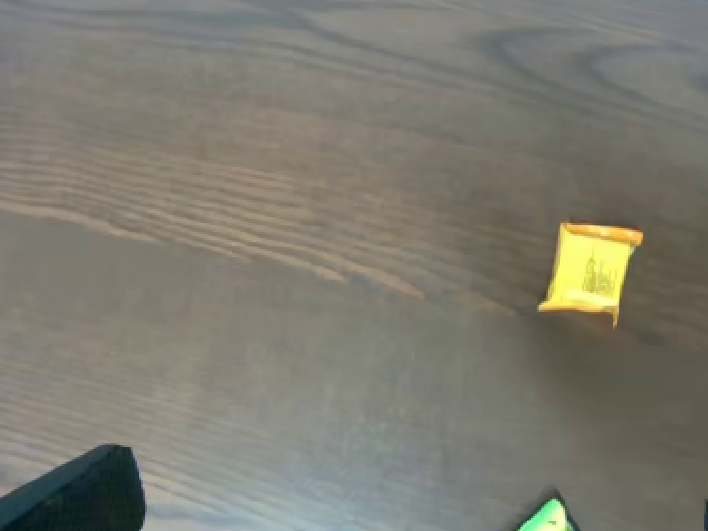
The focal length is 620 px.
Along the viewing direction, how far away is pixel column 177, row 280 in m? 0.498 m
Find the real distance, not the image one, between pixel column 177, row 280 and pixel column 646, row 368. Report lengths in m. 0.359 m
quick check: pixel column 316, row 19 or pixel column 575, row 320 closer to cam? Pixel column 575, row 320
How distant is pixel column 701, row 71 from pixel column 680, row 92 in m? 0.033 m
farther from camera: pixel column 646, row 368 or pixel column 518, row 84? Pixel column 518, row 84
What's the distance from my viewpoint to pixel column 701, row 71 in m? 0.519 m
What distance separates pixel column 680, row 92 from the camera in m? 0.513 m
